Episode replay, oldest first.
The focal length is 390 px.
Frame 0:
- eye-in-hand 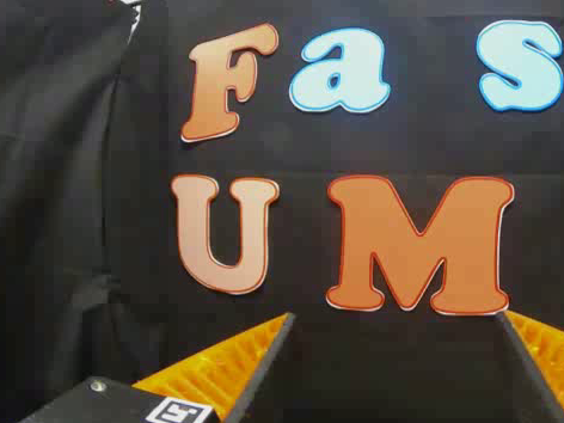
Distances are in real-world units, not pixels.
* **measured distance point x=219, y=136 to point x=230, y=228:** 25.2 cm
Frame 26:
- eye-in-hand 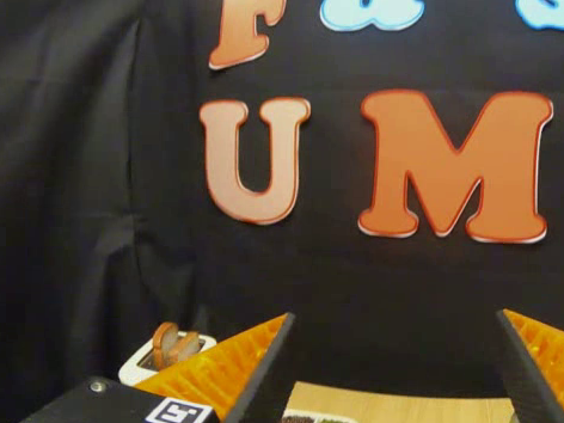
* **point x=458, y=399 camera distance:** 64.5 cm
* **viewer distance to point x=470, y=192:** 64.4 cm
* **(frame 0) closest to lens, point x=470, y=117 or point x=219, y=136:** point x=470, y=117
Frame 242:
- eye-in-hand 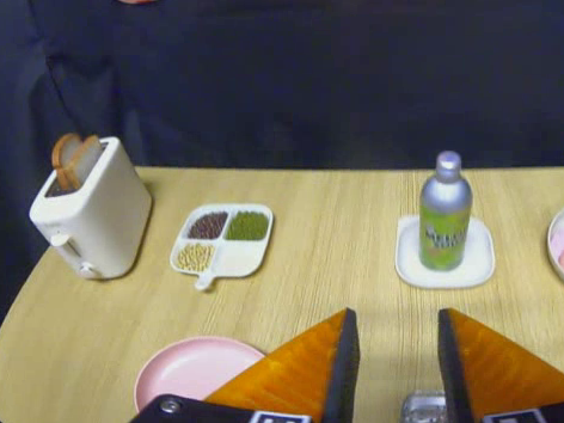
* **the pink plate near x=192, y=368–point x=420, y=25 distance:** 65.9 cm
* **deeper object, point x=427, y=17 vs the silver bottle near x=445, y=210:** point x=427, y=17
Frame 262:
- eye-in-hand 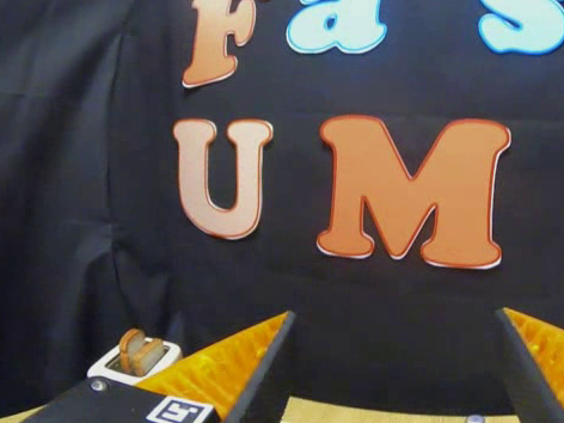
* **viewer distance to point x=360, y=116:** 72.1 cm
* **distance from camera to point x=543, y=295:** 58.2 cm
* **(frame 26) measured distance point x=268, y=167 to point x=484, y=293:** 53.7 cm
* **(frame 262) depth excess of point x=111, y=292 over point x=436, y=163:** 40.1 cm
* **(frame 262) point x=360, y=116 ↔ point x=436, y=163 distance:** 18.3 cm
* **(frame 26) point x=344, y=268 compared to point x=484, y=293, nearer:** point x=484, y=293
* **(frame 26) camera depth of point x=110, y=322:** 97.7 cm
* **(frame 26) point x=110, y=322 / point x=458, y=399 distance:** 87.5 cm
